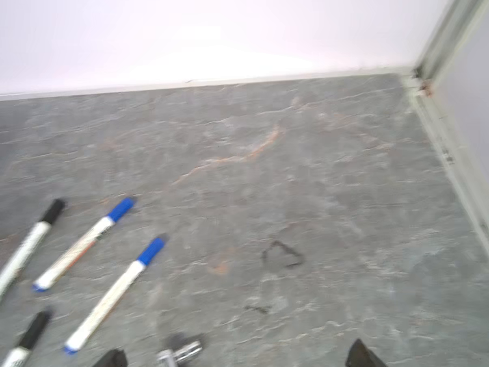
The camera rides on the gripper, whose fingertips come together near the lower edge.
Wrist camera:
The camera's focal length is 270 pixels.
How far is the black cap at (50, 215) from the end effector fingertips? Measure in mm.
347
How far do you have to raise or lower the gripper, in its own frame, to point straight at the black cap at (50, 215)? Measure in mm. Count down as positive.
75
